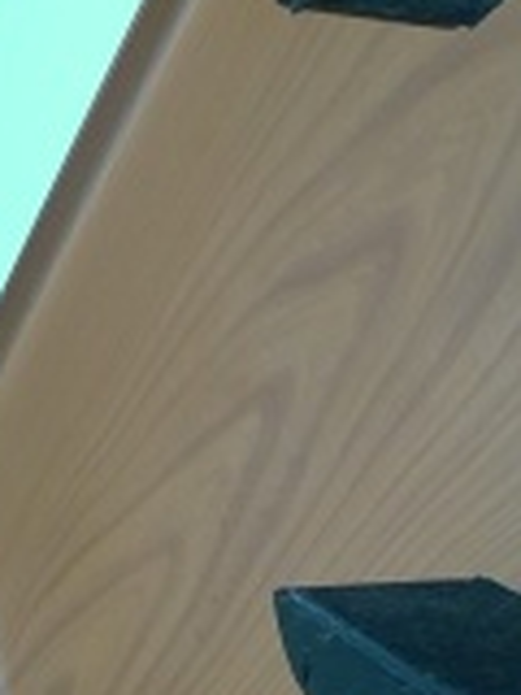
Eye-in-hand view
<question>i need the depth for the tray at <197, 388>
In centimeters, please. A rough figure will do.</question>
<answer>27</answer>
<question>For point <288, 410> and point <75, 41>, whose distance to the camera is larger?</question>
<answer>point <75, 41></answer>
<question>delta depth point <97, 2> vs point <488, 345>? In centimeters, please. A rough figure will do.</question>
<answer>17</answer>
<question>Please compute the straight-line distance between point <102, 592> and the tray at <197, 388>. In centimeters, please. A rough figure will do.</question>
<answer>8</answer>
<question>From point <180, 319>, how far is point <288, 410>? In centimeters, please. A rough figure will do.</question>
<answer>6</answer>
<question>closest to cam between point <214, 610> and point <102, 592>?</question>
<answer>point <214, 610></answer>
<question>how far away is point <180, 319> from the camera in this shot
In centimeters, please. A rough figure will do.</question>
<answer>29</answer>
